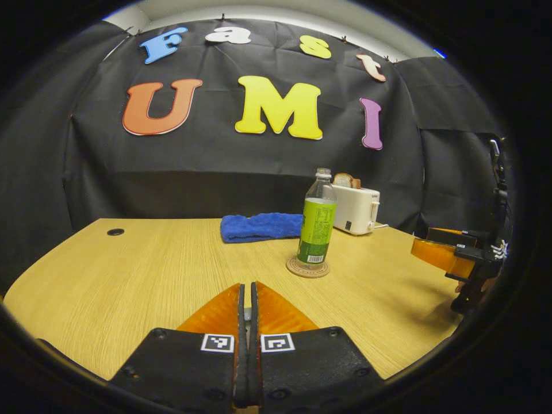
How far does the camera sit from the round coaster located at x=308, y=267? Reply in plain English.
Roughly 0.319 meters.
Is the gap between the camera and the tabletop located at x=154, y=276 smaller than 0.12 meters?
Nope
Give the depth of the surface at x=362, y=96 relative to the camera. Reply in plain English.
Roughly 0.708 meters.
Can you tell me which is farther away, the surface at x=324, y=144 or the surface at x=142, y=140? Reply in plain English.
The surface at x=324, y=144, by depth.
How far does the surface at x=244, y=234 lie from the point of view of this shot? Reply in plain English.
The surface at x=244, y=234 sits about 0.449 meters away.
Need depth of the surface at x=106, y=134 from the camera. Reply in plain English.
Approximately 0.410 meters.
